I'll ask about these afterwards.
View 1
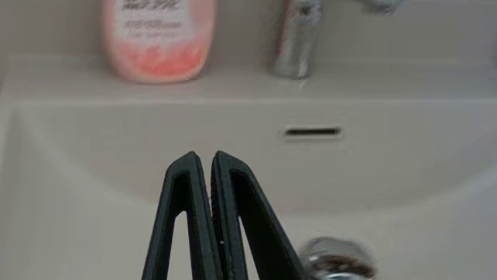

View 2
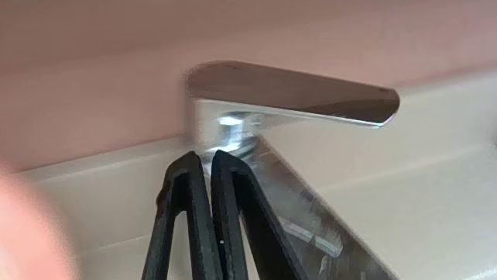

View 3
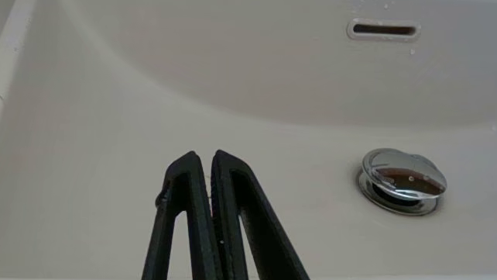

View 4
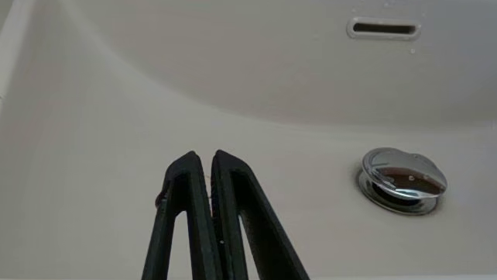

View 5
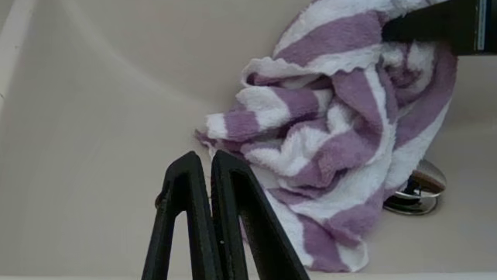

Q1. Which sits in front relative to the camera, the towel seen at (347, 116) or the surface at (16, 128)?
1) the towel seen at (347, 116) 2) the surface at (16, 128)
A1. 2)

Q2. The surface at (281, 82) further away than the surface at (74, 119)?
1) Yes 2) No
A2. 1)

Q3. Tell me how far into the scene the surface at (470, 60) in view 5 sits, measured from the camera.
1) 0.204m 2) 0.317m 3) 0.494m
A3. 3)

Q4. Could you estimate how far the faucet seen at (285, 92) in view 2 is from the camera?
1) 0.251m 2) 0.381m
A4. 1)

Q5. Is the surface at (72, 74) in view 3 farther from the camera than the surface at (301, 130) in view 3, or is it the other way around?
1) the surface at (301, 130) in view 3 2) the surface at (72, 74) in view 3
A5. 1)

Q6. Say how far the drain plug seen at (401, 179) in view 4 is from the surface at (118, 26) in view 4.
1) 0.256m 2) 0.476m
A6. 1)

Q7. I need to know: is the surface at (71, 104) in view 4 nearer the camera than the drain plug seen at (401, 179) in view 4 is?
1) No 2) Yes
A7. 2)

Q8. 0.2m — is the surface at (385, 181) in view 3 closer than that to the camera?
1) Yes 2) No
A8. 2)

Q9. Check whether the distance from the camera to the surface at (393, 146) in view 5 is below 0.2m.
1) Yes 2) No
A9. 2)

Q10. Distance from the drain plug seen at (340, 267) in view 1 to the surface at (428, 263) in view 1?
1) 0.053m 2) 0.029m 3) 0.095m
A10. 3)

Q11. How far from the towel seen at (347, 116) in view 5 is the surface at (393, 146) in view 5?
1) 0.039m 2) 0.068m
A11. 1)

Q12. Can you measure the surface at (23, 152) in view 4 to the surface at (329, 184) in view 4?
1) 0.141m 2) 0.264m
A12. 2)

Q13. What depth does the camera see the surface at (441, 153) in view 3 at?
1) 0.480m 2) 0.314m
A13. 1)

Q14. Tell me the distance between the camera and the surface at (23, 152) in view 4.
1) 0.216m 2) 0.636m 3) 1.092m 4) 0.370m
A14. 1)

